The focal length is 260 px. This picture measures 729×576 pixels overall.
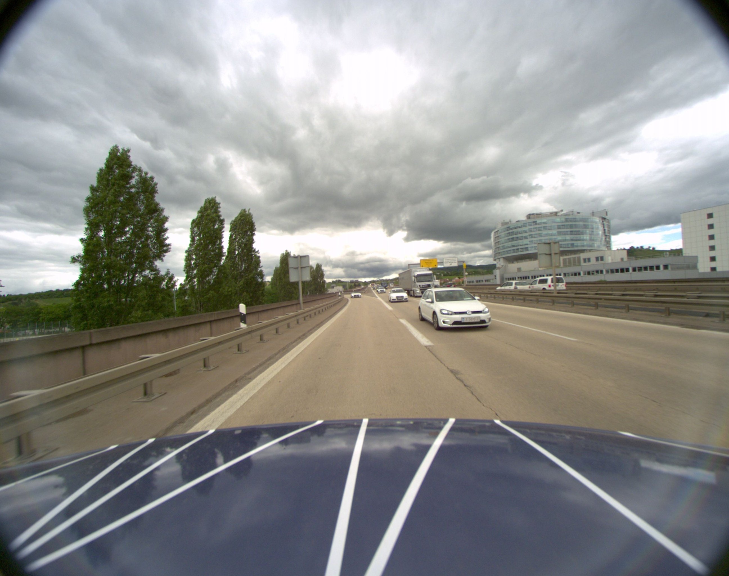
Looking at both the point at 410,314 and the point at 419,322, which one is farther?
the point at 410,314

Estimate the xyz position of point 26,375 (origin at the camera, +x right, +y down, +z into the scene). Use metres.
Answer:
(-4.20, 1.04, 3.16)

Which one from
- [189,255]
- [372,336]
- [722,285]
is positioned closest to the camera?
[372,336]

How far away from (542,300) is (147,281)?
2543 centimetres

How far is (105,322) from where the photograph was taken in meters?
15.5

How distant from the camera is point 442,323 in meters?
9.65

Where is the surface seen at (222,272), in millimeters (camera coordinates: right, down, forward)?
(-14519, -1836, 25819)

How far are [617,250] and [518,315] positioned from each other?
98.8 meters

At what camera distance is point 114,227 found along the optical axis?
15.6 m

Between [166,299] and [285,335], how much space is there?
13057mm

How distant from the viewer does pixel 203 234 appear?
24650mm

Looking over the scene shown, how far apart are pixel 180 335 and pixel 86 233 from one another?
57.8ft

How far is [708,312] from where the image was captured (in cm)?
733

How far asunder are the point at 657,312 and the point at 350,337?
37.3 feet

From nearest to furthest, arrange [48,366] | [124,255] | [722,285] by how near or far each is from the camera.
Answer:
1. [48,366]
2. [124,255]
3. [722,285]

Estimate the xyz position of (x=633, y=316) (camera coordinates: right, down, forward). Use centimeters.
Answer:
(1001, 96, 959)

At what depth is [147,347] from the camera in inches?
192

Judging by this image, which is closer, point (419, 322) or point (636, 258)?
point (419, 322)

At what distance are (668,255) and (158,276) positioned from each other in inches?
4067

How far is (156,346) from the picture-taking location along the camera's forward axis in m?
5.08

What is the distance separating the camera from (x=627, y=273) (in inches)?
2880

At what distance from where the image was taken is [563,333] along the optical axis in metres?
7.82

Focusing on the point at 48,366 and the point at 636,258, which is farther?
the point at 636,258
